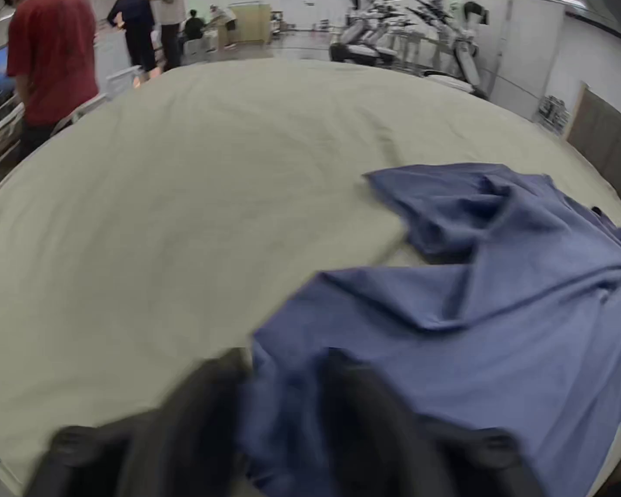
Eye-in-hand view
Camera-wise, the spot at <500, 241> or the spot at <221, 58>, which is closer?
a: the spot at <500, 241>
b: the spot at <221, 58>

a

Is the spot at <432, 180> farther from the camera than the spot at <305, 246>?
a: Yes
b: No

a

Quick one: depth of the spot at <156, 361>?
a: 23.4cm
b: 14.8cm
c: 5.9cm
d: 9.3cm

d

